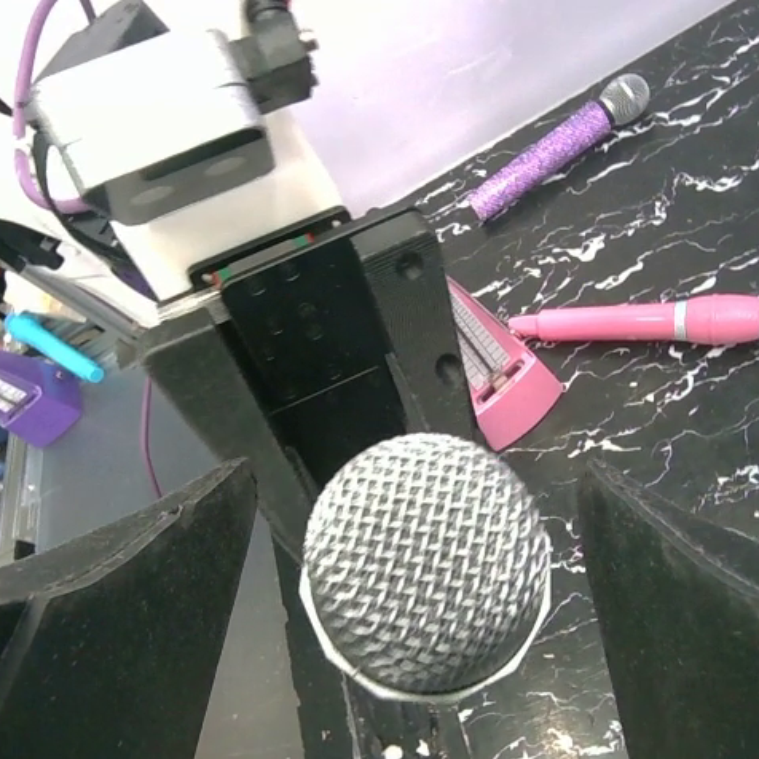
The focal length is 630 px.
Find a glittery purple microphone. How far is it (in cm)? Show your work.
Location: (622, 102)
Edge pixels: (470, 206), (646, 84)
Apparent span = √((646 − 470)² + (206 − 84)²) = 214 px
Physical span ≈ 23.8 cm
Depth = focal length × physical span / apparent span = 630 × 23.8 / 214 = 70.1 cm
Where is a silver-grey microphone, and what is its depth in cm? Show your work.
Location: (424, 589)
Edge pixels: (424, 434), (424, 702)
Apparent span = 702 − 434 = 268 px
Physical span ≈ 4.3 cm
Depth = focal length × physical span / apparent span = 630 × 4.3 / 268 = 10.1 cm
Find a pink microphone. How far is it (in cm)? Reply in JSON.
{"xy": [711, 319], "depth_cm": 54.3}
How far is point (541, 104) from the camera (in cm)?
81.4
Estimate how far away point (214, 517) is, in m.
0.117
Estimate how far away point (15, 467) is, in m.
0.963
